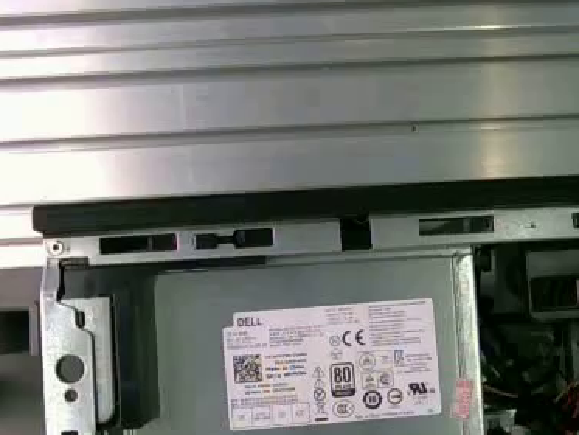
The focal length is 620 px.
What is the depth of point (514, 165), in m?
0.387
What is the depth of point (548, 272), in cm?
22.8
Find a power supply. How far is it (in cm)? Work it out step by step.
Pixel: (309, 373)
Opposite edges: (157, 377), (477, 356)
Apparent size = √((477 - 157)² + (377 - 356)²) = 321 px
True size ≈ 11.7 cm
Depth = focal length × true size / apparent size = 620 × 11.7 / 321 = 22.6 cm
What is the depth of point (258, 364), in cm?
22.2
